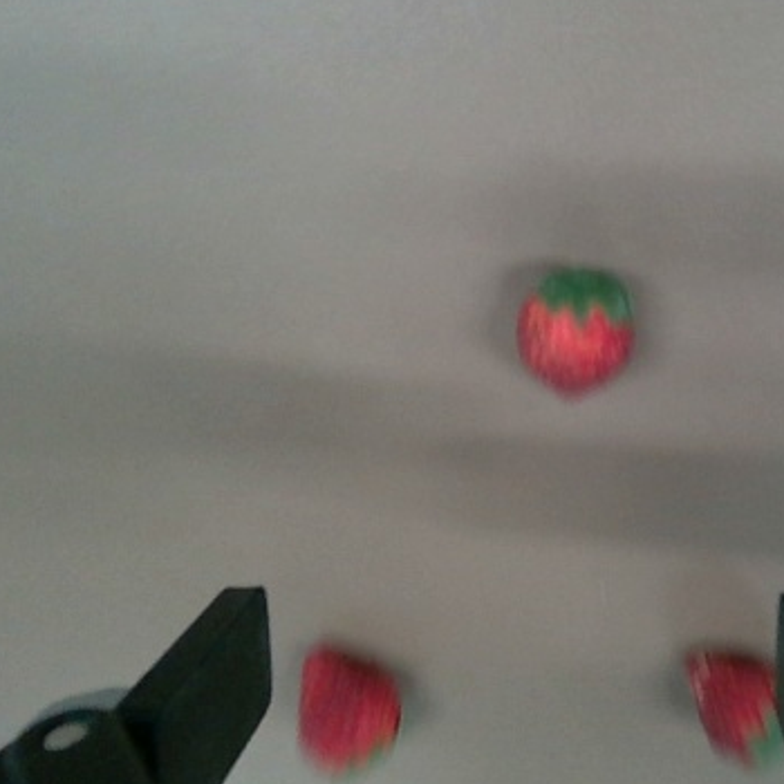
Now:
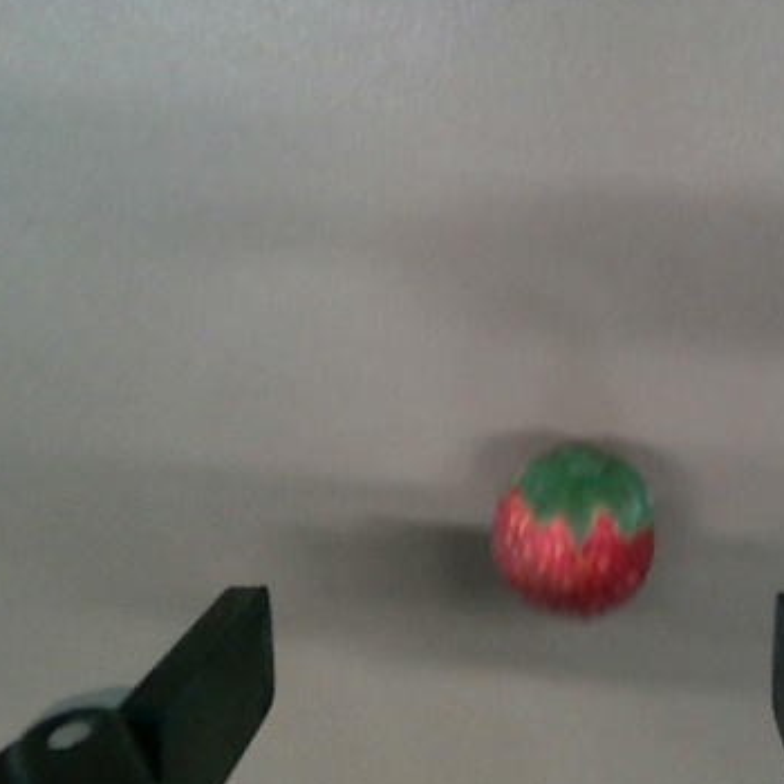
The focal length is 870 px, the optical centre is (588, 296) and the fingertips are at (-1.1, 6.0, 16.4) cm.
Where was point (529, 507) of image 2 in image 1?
[545, 302]
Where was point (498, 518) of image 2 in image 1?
[521, 318]
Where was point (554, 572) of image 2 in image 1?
[561, 349]
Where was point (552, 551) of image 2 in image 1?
[560, 333]
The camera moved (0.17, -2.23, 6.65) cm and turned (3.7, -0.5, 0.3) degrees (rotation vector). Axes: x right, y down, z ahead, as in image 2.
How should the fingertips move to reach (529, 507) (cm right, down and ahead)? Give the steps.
Same point in image 1: (545, 302)
Lens distortion: small
With the camera's turn undone = (545, 302) rotated by (-3.7, 0.5, -0.3) degrees = (553, 358)
Shift in y = 358 - 507 = -149 px
Pixels from centre = 358 - 296 = 62 px
Depth = (focal length * move down - pixels from centre * move ahead) / shift = (870 * (-2.23) - 62 * 6.65) / (-149) = (-1940.1 - 412.3) / (-149) = -2352.4 / (-149) = 15.8 cm
Right of the camera = (x - centre x) * depth / focal length = (529 - 588) * 15.8 / 870 = -1.1 cm
Down from the camera = (y - centre y) * depth / focal length = (507 - 296) * 15.8 / 870 = 3.8 cm
From the fingertips = (right, down, depth) - fingertips = (-1.1, 3.8, 15.8) - (-1.1, 6.0, 16.4) = (0.0, -2.2, -0.6) cm
Is that point where the fingertips would close? no
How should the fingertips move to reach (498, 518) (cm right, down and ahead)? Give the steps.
Same point in image 1: (521, 318)
Lens distortion: small
With the camera's turn undone = (521, 318) rotated by (-3.7, 0.5, -0.3) degrees = (529, 375)
Shift in y = 375 - 518 = -143 px
Pixels from centre = 375 - 296 = 79 px
Depth = (focal length * move down - pixels from centre * move ahead) / shift = (870 * (-2.23) - 79 * 6.65) / (-143) = (-1940.1 - 525.35) / (-143) = -2465.45 / (-143) = 17.2 cm
Right of the camera = (x - centre x) * depth / focal length = (498 - 588) * 17.2 / 870 = -1.8 cm
Down from the camera = (y - centre y) * depth / focal length = (518 - 296) * 17.2 / 870 = 4.4 cm
From the fingertips = (right, down, depth) - fingertips = (-1.8, 4.4, 17.2) - (-1.1, 6.0, 16.4) = (-0.7, -1.6, 0.8) cm
Is that point where the fingertips would close? maybe
